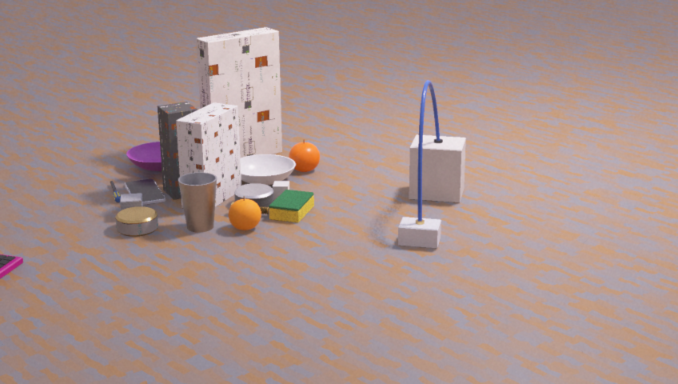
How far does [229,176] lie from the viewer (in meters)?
2.37

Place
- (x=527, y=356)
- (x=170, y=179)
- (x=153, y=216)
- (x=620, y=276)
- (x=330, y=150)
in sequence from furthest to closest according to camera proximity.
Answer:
(x=330, y=150), (x=170, y=179), (x=153, y=216), (x=620, y=276), (x=527, y=356)

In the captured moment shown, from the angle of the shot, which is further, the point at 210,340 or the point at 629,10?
the point at 629,10

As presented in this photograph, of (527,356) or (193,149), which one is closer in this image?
(527,356)

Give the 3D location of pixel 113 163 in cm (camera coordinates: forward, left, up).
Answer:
(260.3, 55.0, 6.9)

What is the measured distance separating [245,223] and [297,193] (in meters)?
0.18

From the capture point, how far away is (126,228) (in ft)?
7.13

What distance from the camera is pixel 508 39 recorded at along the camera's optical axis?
381.7 cm

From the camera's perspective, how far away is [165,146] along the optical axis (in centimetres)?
235.2

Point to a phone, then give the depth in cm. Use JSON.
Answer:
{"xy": [146, 190], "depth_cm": 240.3}

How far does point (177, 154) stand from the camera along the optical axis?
234.0cm

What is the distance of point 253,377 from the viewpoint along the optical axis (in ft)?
5.45

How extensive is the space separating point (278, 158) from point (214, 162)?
0.26 m

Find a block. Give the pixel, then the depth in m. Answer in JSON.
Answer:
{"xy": [280, 188], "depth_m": 2.353}

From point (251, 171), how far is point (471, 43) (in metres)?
1.50

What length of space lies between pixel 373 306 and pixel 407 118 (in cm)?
112.7

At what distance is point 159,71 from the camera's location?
343.4 cm

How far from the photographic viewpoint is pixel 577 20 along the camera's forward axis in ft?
13.49

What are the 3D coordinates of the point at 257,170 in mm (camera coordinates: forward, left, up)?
(2521, 191, 50)
